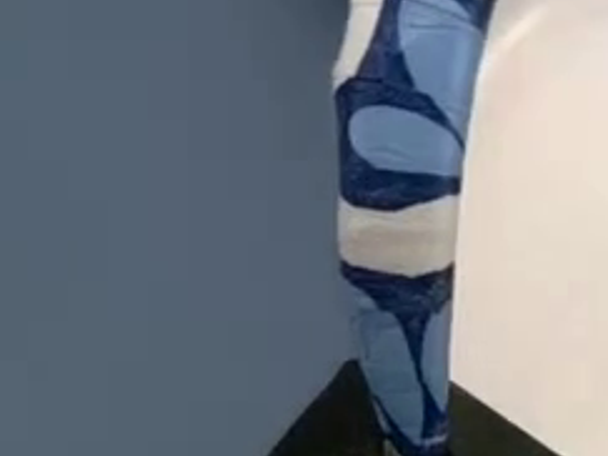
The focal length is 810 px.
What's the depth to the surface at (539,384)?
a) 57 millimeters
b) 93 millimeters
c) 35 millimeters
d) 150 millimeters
d
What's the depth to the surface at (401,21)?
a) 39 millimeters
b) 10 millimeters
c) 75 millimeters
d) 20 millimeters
c
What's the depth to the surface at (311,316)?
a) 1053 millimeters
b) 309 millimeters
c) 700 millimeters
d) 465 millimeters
b
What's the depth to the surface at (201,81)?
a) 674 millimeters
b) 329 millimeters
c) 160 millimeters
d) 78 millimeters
b
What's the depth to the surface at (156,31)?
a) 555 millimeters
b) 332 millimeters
b
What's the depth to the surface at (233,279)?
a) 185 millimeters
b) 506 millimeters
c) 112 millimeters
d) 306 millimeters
d
